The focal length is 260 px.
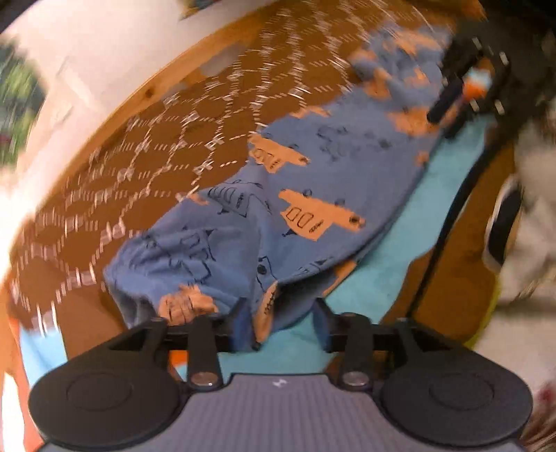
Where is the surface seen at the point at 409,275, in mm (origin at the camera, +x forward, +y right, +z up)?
(158, 87, -23)

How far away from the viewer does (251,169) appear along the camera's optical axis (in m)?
0.290

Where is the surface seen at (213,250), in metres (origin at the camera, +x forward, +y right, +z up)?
(0.218, -0.059, -0.008)

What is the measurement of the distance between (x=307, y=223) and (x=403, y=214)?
0.087 m

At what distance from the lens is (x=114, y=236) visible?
23.4 cm

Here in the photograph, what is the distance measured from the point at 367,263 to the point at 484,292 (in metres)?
0.092

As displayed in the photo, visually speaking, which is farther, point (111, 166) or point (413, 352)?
point (111, 166)

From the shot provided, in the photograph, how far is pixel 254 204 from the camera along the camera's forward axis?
0.234 meters

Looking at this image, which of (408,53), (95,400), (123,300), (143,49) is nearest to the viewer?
(95,400)

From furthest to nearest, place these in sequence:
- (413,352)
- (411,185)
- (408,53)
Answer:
1. (408,53)
2. (411,185)
3. (413,352)

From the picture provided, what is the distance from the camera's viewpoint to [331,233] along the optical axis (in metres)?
0.217

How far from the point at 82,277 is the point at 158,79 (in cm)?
45.3

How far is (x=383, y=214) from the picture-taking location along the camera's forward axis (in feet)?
0.670

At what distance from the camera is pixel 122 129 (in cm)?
41.3

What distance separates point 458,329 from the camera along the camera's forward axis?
120 millimetres

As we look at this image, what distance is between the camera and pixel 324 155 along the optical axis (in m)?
0.282

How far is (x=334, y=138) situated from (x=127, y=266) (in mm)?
263

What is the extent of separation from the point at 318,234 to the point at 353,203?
0.143ft

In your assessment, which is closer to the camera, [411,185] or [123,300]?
[123,300]

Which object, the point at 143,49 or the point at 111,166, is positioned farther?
the point at 143,49

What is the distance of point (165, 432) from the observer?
0.123 ft

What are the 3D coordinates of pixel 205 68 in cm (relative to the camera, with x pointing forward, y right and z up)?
(47.9, -17.4, 39.9)

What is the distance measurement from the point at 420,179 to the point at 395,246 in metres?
0.075
